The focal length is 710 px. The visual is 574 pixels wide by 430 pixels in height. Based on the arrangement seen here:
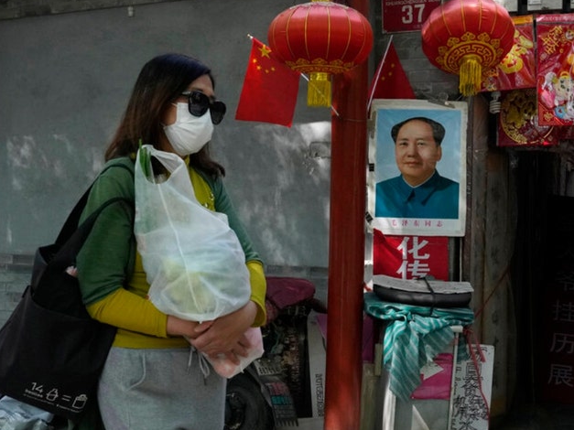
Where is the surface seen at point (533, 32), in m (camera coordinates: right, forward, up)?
(1.81, 5.15, 1.35)

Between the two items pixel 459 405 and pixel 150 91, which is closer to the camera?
pixel 150 91

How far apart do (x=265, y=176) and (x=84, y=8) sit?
2445 millimetres

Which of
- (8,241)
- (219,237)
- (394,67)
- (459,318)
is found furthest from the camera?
(8,241)

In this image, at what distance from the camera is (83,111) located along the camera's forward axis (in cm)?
686

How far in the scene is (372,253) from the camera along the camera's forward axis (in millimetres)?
5587

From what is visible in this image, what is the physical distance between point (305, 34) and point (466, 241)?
7.15 feet

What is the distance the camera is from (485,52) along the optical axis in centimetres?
457

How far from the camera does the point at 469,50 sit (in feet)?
15.0

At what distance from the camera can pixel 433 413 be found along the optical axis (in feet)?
15.4

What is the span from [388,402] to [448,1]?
2828 millimetres

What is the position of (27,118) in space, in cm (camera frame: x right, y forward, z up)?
(-253, 717, 95)

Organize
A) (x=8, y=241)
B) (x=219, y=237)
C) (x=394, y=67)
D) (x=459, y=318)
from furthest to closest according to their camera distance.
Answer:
(x=8, y=241) > (x=394, y=67) > (x=459, y=318) > (x=219, y=237)

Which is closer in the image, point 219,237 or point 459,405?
point 219,237

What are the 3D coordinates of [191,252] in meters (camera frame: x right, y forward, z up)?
(-0.25, 1.88, -0.10)

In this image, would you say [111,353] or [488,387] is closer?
[111,353]

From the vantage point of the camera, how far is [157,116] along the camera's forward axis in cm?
216

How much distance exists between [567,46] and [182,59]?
3747 millimetres

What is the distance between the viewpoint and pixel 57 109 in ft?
23.0

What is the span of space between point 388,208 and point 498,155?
1201 mm

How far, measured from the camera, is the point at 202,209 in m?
1.99

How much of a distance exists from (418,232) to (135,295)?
12.4 ft

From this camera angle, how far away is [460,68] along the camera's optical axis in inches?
185
